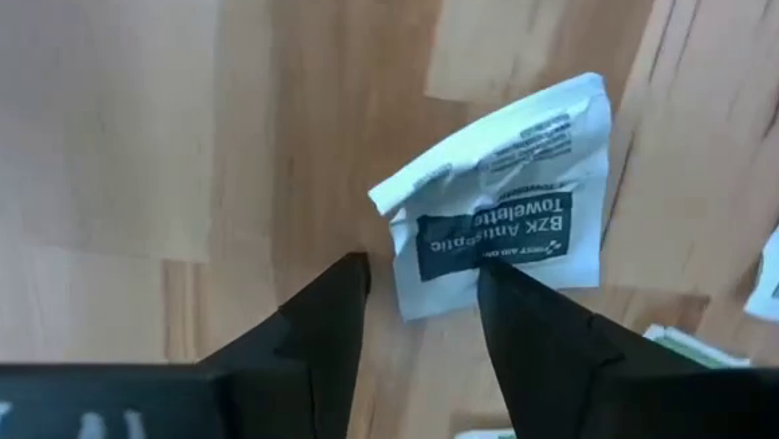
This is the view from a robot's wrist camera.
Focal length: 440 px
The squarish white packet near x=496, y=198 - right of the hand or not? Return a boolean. True
